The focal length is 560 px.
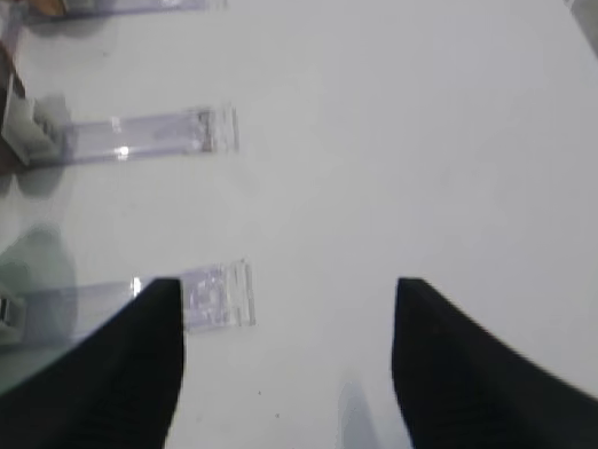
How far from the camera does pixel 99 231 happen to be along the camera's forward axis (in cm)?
35.1

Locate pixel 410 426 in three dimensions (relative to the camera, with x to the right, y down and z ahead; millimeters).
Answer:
(21, 39, 110)

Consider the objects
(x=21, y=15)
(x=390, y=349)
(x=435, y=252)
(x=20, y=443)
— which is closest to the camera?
(x=20, y=443)

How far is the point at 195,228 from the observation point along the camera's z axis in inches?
13.83

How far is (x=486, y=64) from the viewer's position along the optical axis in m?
0.416

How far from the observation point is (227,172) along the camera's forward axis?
0.372 m

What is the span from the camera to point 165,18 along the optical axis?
17.53 inches

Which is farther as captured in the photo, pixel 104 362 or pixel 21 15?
pixel 21 15

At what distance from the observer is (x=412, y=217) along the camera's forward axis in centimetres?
35.4

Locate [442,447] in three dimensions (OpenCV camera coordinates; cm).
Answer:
(2.3, 3.6, 9.3)

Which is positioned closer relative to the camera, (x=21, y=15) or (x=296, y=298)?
(x=296, y=298)

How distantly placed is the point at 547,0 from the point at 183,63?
0.294 m

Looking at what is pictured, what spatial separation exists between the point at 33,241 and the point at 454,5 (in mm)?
360

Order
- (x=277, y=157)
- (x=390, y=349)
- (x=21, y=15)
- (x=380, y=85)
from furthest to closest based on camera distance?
(x=21, y=15), (x=380, y=85), (x=277, y=157), (x=390, y=349)

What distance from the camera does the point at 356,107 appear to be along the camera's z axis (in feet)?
1.306

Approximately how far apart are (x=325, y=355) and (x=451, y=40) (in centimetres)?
26.5

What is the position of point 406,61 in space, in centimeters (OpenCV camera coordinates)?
(8.1, -12.3, 42.0)

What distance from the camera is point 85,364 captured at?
0.083 meters

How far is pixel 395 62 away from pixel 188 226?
0.200 metres

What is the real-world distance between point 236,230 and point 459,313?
0.259m

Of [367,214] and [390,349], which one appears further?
[367,214]

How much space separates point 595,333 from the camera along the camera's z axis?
0.318 meters

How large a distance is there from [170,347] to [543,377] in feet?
0.215
